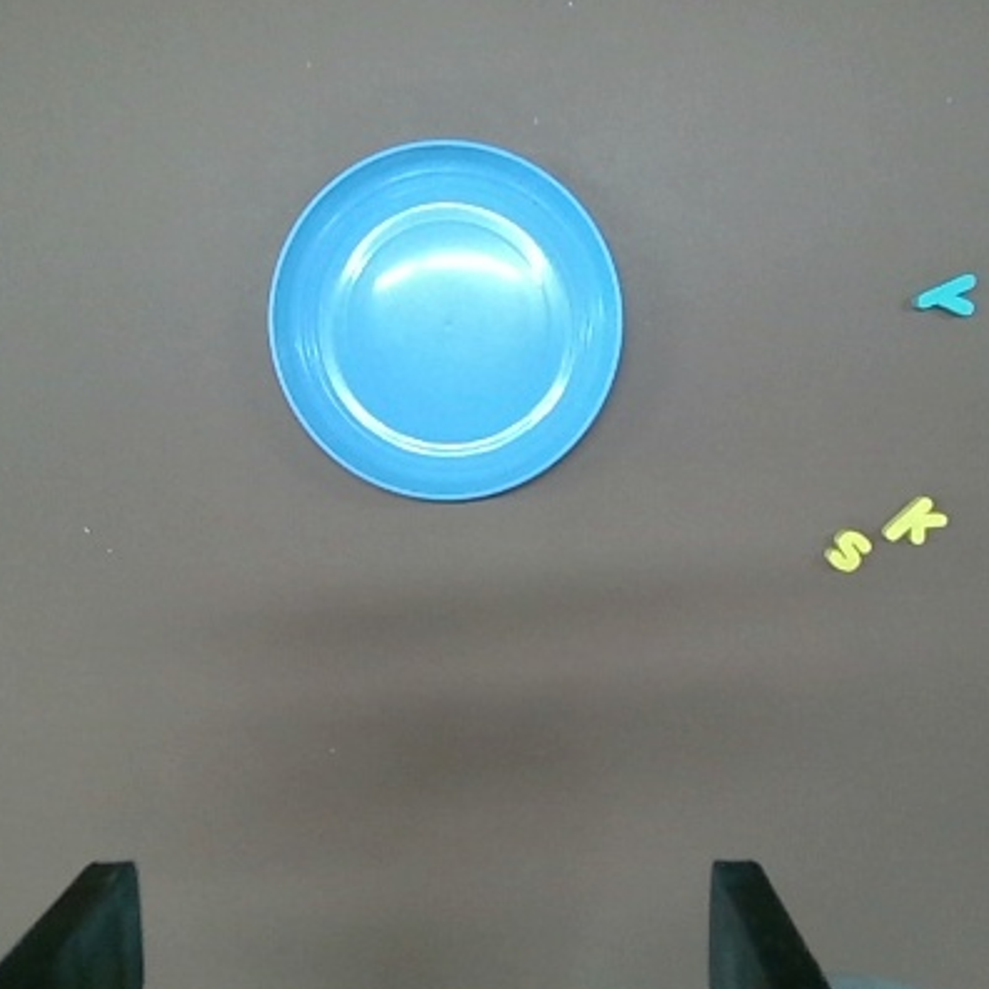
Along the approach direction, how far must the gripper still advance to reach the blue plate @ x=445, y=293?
40.7 cm
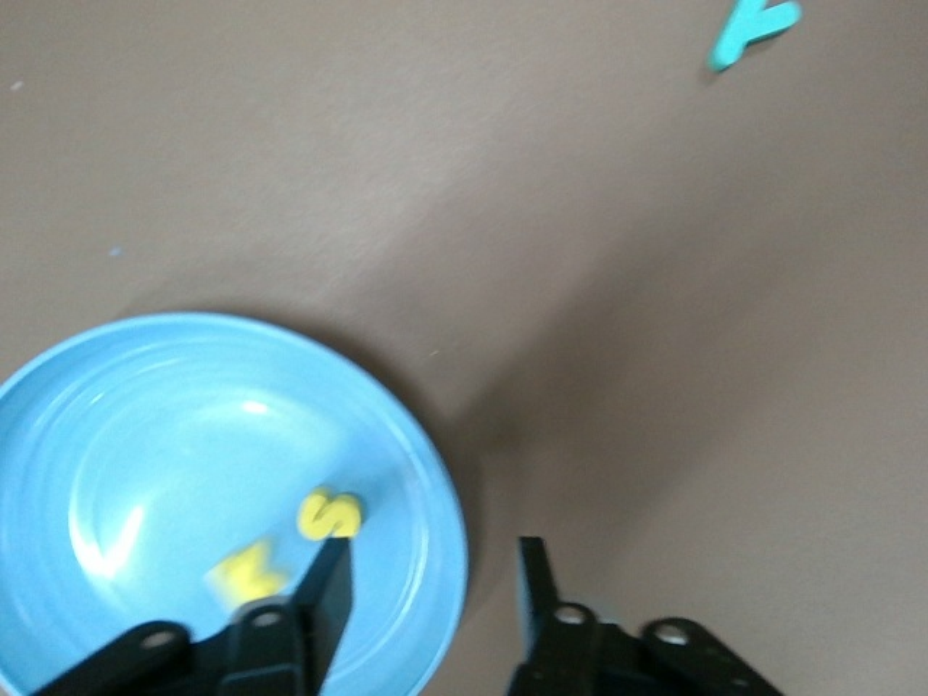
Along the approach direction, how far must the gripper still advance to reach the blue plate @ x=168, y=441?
6.3 cm
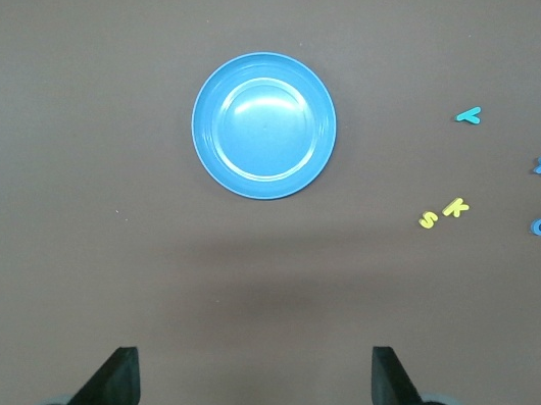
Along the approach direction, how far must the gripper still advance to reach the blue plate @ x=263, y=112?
40.6 cm
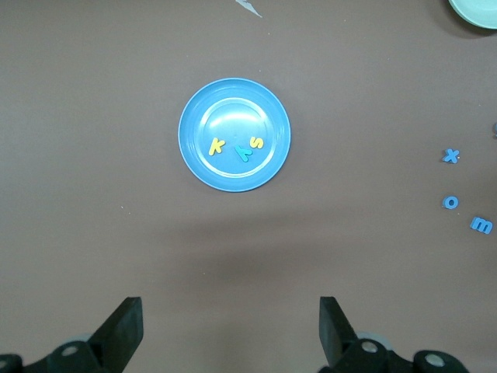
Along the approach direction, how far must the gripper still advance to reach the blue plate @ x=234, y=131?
39.5 cm
